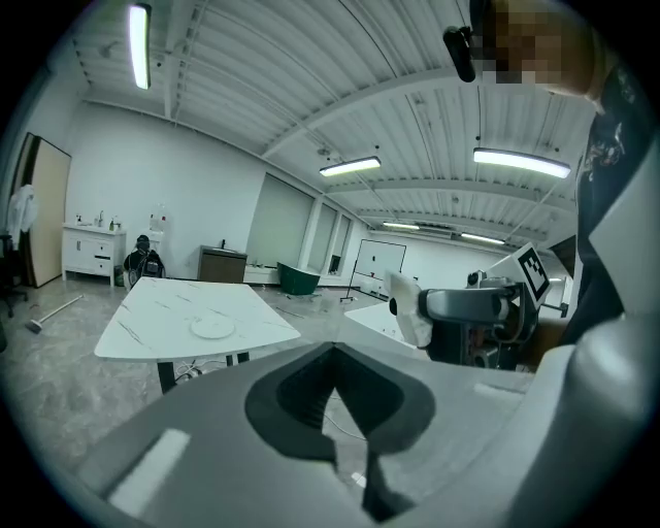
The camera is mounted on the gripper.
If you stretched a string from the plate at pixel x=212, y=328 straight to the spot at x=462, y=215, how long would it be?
Estimated: 4.90 m.

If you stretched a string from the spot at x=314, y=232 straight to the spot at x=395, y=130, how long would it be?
Estimated: 3.12 m.

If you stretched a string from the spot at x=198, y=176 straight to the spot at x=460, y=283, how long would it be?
Estimated: 6.89 m.

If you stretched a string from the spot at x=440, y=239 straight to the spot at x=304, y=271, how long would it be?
Estimated: 4.10 m.

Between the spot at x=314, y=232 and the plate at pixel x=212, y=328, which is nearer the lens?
It's the plate at pixel x=212, y=328.

